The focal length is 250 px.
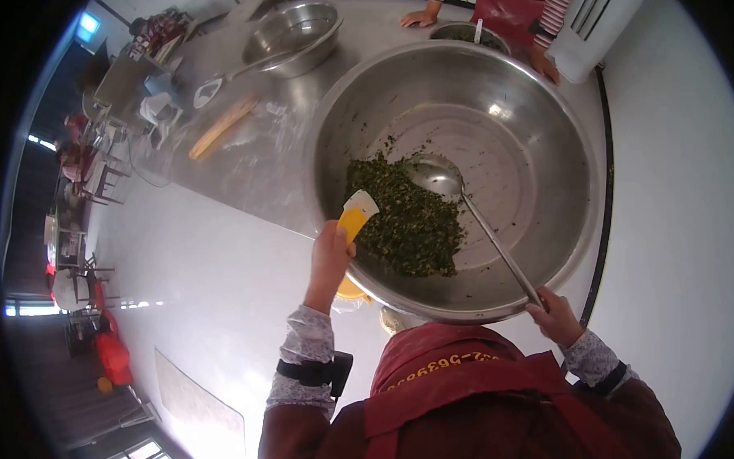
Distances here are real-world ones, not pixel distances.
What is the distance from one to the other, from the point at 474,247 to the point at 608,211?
1.005 metres

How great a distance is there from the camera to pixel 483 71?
0.500 m

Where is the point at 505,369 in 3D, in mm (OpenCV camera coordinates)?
(158, 161, 222)

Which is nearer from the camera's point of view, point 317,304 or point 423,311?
point 317,304

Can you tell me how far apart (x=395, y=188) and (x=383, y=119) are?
209 mm

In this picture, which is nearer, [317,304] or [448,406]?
[448,406]

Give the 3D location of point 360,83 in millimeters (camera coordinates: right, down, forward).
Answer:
(-20, -340, 510)

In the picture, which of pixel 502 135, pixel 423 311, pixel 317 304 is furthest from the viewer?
pixel 502 135

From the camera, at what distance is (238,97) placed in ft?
2.663

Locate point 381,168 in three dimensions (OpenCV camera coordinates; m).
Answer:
(0.035, -0.154, 0.618)

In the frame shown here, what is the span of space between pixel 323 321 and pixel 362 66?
0.533 meters

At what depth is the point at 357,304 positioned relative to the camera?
0.940 metres

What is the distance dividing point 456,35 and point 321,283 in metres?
0.869

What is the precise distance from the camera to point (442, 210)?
0.593 metres

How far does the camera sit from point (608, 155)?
85.4 centimetres

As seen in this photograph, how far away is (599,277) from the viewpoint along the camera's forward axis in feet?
2.615

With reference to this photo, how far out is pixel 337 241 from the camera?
35.9 cm

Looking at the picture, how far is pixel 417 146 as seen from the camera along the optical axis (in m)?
0.644

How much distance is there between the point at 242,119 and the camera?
0.762 metres

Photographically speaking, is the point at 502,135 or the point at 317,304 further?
the point at 502,135

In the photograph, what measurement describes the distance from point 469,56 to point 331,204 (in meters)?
0.508

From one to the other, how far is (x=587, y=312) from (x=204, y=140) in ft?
5.993

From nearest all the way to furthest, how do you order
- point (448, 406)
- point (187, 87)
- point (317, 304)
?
1. point (448, 406)
2. point (317, 304)
3. point (187, 87)
